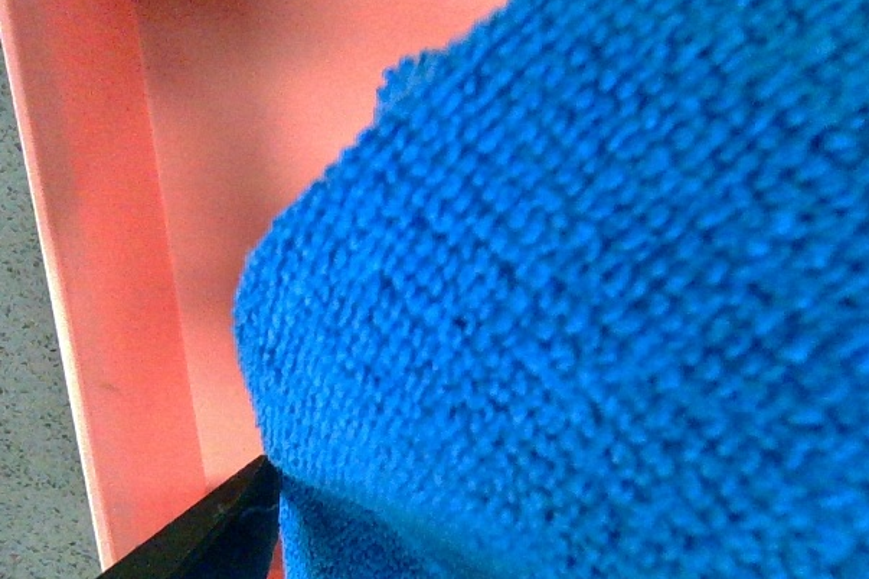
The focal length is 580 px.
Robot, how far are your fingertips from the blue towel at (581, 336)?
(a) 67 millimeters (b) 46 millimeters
b
